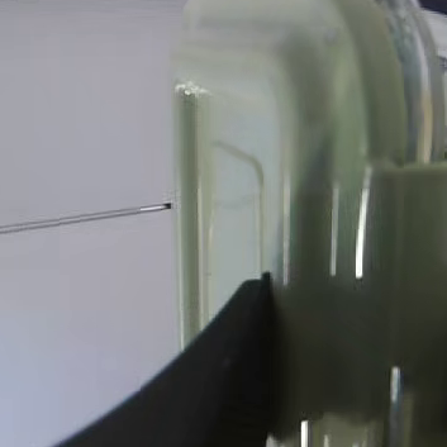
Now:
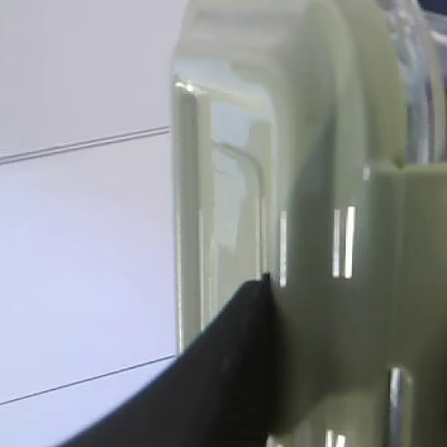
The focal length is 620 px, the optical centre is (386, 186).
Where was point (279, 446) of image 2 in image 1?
moved
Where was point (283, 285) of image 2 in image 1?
moved
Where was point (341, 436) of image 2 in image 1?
moved
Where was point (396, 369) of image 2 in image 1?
moved
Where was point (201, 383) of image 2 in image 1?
on the gripper
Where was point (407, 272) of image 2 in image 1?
moved
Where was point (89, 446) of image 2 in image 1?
on the gripper
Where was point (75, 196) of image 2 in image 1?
out of view
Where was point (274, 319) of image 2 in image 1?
on the gripper
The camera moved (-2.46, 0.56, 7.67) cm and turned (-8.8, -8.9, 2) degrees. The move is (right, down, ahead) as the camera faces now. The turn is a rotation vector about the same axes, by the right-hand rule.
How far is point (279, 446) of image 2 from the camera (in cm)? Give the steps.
In image 1: it moved, so can't triangulate
Depth ≈ 10.8 cm
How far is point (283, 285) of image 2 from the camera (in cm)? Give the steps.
In image 1: it moved, so can't triangulate
Depth ≈ 10.3 cm
